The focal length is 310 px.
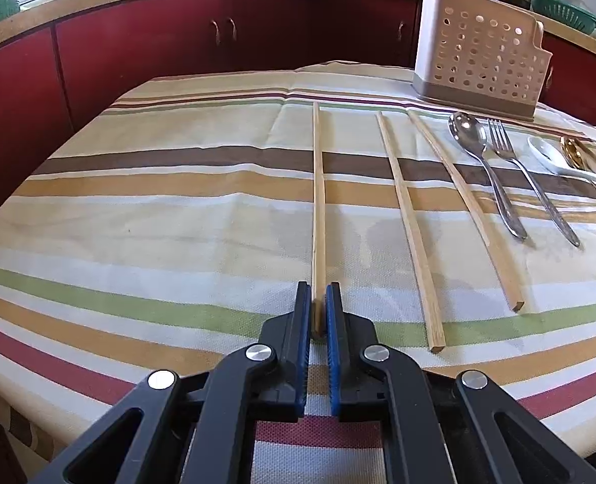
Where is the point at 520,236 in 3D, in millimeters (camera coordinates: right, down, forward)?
(136, -1, 156)

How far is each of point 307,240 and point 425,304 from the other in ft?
0.216

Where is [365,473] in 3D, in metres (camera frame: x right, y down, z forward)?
(0.020, 0.078, 0.081)

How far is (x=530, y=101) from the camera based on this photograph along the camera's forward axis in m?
0.295

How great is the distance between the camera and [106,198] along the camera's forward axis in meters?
0.186

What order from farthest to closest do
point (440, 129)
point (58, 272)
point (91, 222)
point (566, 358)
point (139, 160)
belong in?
point (440, 129) → point (139, 160) → point (91, 222) → point (58, 272) → point (566, 358)

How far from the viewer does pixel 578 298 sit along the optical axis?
0.122m

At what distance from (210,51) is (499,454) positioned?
2.591ft

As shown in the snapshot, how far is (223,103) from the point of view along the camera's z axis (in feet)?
0.982

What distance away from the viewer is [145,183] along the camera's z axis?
0.196m

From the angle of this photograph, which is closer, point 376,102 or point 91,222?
point 91,222

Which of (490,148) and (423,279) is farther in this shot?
(490,148)

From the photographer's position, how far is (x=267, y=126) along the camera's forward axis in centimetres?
25.4

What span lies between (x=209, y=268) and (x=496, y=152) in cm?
25.5

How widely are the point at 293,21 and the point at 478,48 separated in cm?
71.1

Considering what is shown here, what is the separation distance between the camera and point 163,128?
26.0 centimetres

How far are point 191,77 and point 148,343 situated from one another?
1.320 feet

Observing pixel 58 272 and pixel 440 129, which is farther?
pixel 440 129

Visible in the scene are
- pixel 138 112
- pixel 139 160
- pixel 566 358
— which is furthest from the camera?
pixel 138 112

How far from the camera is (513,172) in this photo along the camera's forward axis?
0.210 meters

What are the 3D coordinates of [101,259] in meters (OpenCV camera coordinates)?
(-0.109, 0.012, 0.147)

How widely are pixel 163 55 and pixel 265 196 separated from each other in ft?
1.844

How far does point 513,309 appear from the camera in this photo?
122 mm
